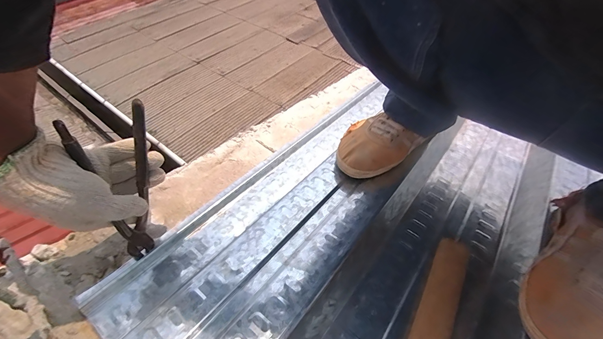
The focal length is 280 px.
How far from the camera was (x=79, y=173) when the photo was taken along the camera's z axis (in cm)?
26.2

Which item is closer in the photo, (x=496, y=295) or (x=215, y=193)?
(x=496, y=295)

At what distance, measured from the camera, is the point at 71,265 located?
0.382 m

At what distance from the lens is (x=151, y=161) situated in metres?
0.351

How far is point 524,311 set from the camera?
11.66 inches

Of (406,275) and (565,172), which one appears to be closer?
(406,275)

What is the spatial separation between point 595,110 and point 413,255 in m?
0.269

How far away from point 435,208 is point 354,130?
0.647ft

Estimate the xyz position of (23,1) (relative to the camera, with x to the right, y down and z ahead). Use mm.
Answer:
(-188, -114, 186)

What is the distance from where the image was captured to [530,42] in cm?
25.9

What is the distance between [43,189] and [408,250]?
43.9cm

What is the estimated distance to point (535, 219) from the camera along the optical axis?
428 millimetres

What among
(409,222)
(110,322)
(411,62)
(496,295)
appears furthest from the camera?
(409,222)

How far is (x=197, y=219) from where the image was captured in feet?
1.425

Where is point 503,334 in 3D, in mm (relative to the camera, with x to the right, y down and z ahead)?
(234, 192, 318)

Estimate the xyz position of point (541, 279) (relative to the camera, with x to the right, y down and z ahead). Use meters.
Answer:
(0.268, 0.122, 0.307)

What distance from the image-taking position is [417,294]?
0.376m

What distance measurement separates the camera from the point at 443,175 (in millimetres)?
539

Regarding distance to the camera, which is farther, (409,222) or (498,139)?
(498,139)

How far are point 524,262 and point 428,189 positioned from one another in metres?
0.175

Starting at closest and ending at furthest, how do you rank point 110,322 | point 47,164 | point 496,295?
point 47,164
point 110,322
point 496,295

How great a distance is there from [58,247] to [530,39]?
0.627 metres

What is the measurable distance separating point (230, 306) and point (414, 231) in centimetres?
30.1
